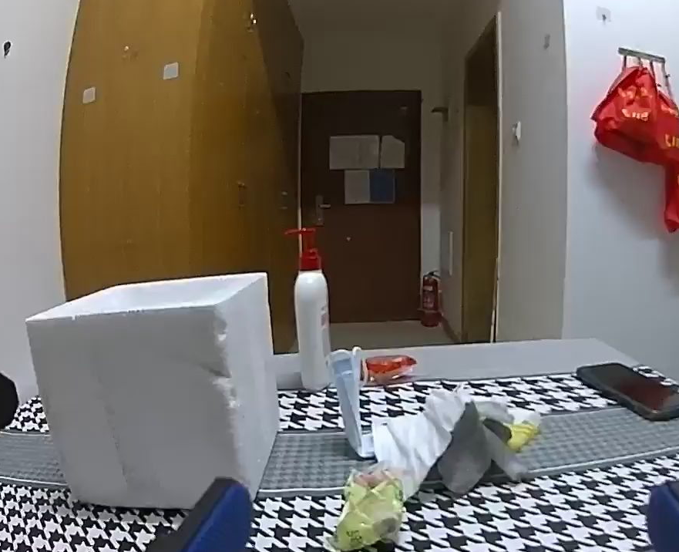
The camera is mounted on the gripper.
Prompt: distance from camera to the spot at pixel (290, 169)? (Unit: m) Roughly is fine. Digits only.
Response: 3.76

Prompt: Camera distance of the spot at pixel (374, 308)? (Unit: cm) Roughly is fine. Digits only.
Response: 418

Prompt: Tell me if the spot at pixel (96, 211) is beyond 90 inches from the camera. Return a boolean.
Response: false

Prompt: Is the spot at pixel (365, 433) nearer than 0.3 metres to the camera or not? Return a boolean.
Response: false

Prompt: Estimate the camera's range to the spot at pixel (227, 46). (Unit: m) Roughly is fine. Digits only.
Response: 1.86

